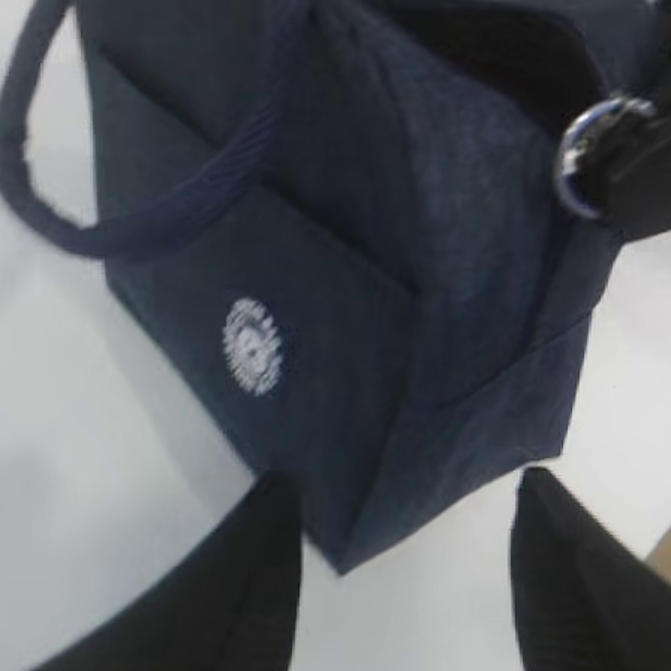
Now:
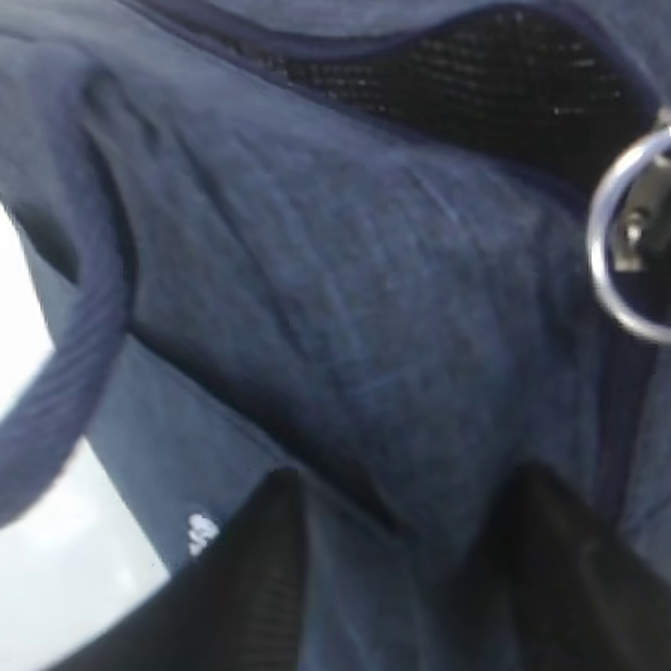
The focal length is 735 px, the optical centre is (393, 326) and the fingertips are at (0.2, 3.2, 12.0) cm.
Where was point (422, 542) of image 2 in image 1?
[433, 297]
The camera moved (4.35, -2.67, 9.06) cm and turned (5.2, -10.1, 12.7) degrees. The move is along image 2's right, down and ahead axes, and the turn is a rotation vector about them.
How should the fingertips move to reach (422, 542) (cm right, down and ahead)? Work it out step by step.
Match in image 1: (433, 297)
Lens distortion: small
Corrected for the turn = (433, 297) rotated by (-5.2, 10.1, -12.7) degrees = (564, 341)
Shift in y = 341 - 542 = -201 px
Pixels from centre = 341 - 326 = 15 px
Depth = (focal length * move down - pixels from centre * move ahead) / shift = (735 * (-2.67) - 15 * 9.06) / (-201) = (-1962.45 - 135.9) / (-201) = -2098.35 / (-201) = 10.4 cm
Right of the camera = (x - centre x) * depth / focal length = (422 - 393) * 10.4 / 735 = 0.4 cm
Down from the camera = (y - centre y) * depth / focal length = (542 - 326) * 10.4 / 735 = 3.1 cm
From the fingertips = (right, down, depth) - fingertips = (0.4, 3.1, 10.4) - (0.2, 3.2, 12.0) = (0.2, -0.1, -1.6) cm
Between the fingers? yes
